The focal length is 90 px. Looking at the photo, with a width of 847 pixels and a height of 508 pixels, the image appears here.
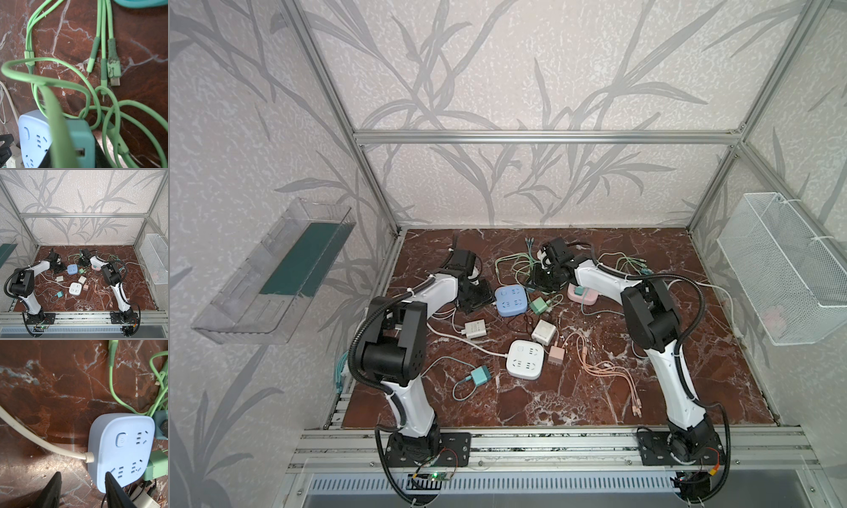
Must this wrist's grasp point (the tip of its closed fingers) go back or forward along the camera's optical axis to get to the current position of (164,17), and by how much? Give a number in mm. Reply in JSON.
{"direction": "back", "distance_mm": 19}

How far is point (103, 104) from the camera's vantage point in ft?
0.335

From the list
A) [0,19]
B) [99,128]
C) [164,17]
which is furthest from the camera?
[0,19]

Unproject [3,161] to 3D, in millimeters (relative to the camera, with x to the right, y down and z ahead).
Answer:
(-121, 110, 129)

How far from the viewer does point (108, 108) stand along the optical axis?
98 millimetres

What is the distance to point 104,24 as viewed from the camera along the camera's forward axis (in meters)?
0.089

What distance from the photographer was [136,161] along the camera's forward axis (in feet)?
0.302

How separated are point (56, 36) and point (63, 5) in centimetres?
3.4

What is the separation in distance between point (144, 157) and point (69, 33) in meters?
0.141

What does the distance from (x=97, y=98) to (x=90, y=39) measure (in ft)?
0.195

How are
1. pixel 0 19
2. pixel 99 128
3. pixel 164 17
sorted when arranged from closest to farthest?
pixel 164 17
pixel 99 128
pixel 0 19

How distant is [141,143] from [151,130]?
0.58 inches

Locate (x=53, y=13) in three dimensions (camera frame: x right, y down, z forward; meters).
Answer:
(-0.042, -0.090, 0.125)

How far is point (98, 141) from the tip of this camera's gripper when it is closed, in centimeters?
3.3

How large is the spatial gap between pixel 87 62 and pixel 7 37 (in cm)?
21.5

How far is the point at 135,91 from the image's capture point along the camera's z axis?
0.088 meters

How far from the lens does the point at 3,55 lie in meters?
0.221

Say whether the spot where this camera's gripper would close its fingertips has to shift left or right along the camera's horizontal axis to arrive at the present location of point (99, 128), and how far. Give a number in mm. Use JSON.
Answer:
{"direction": "right", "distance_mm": 28}

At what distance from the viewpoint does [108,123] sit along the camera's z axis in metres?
0.094

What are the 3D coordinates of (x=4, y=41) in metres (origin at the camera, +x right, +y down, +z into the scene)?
(-0.193, -0.097, 0.210)

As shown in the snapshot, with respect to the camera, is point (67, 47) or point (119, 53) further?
point (67, 47)

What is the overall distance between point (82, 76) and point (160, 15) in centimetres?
7.6

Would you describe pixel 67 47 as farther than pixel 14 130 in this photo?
No

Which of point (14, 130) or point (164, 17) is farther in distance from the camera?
point (14, 130)

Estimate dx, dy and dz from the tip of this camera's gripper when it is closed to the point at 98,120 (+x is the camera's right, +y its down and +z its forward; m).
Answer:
(0.027, -0.016, 0.007)

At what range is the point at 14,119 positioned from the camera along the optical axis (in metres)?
0.220

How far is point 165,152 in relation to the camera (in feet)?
0.266
